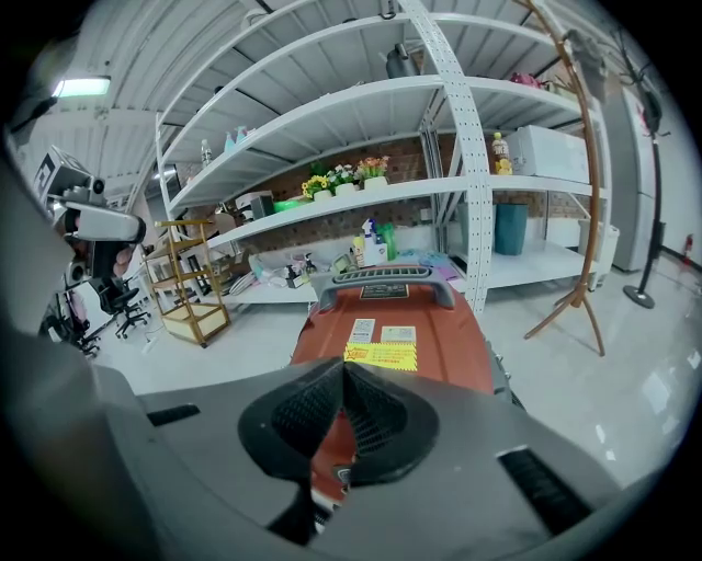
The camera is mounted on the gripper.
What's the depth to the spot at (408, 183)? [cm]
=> 54.2 centimeters.
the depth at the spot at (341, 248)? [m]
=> 1.364 meters.
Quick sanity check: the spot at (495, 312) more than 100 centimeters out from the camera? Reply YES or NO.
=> NO.
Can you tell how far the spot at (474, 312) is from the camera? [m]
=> 0.687 meters.
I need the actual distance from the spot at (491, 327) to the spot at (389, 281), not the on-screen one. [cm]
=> 77.2 centimeters.
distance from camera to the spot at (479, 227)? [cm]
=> 53.6 centimeters.
